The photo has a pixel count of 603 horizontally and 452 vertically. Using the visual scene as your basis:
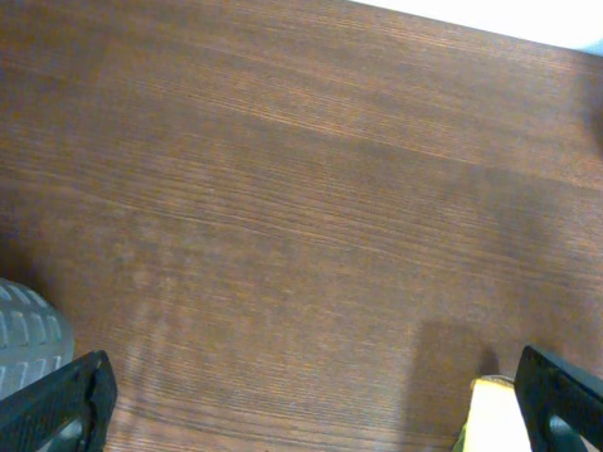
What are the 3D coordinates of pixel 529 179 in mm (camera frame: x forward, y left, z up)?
(380, -218, 45)

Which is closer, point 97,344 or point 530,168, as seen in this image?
point 97,344

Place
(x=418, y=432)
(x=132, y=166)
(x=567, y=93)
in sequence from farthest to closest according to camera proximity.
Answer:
1. (x=567, y=93)
2. (x=132, y=166)
3. (x=418, y=432)

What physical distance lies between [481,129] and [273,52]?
0.709 ft

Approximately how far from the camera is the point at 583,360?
34.4 cm

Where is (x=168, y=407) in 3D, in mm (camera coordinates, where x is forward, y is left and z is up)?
(324, 105, -143)

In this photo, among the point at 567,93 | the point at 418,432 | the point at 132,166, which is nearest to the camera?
the point at 418,432

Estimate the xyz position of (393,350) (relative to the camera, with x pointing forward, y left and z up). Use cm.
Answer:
(34.0, -7.7, -10.5)

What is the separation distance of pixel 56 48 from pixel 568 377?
1.532 feet

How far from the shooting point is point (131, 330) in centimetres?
33.7

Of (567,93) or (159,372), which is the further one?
(567,93)

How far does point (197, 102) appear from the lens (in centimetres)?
38.5

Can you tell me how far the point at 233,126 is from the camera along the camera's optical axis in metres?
0.381

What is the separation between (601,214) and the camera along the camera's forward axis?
0.375 metres

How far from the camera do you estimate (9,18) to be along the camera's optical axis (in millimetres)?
397

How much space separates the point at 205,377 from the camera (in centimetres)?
33.0

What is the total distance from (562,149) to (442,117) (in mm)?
123

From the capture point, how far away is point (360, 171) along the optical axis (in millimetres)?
375

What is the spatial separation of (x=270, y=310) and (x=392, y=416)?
13.2 cm

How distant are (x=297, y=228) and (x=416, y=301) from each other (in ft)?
0.396

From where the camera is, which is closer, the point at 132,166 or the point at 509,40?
the point at 132,166

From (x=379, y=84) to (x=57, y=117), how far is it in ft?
0.985

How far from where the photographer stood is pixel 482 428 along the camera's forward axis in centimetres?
32.8
